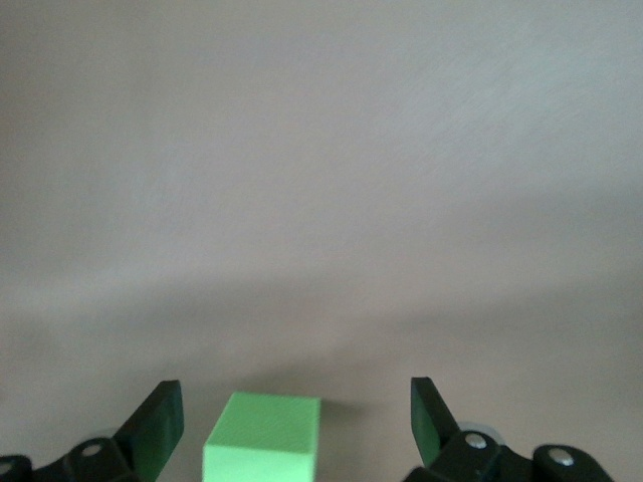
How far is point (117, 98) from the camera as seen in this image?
25.4 centimetres

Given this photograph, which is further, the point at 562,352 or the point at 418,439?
the point at 562,352

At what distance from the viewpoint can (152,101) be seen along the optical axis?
0.253m

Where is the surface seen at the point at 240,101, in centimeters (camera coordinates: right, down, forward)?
(-5.4, -9.1, 25.1)

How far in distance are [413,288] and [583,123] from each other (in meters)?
0.149

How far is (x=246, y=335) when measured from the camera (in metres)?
0.265

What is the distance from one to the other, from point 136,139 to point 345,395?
223 mm

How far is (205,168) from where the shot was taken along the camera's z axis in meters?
0.255

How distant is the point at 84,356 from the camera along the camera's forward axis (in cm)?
27.6

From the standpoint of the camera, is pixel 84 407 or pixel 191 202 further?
pixel 84 407

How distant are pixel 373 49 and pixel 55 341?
0.975 feet

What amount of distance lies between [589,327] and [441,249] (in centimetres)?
11.1

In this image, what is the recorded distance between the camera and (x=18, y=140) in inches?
10.29

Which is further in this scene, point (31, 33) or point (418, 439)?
point (31, 33)

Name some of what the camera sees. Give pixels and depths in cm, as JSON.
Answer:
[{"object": "green block", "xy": [263, 437], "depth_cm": 21.5}]

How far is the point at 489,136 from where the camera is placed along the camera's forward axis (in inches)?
9.69

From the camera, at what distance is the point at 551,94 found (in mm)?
241

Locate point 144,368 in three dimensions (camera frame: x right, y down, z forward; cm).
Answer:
(-12.7, 8.9, 27.2)
